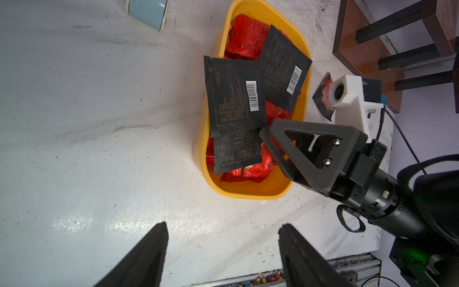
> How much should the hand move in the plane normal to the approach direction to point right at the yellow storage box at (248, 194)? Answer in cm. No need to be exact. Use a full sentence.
To line the gripper up with the yellow storage box at (248, 194) in its own frame, it should move 3 centimetres to the right and 6 centimetres down.
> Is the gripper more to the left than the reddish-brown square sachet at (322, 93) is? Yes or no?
Yes
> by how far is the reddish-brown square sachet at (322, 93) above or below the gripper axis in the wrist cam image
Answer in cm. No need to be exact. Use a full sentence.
On the wrist cam picture, the reddish-brown square sachet at (322, 93) is away from where the fingers aim, vertically, by 1 centimetre up.
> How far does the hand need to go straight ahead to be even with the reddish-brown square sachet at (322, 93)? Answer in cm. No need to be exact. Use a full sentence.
To be level with the reddish-brown square sachet at (322, 93), the gripper must still advance 33 centimetres.
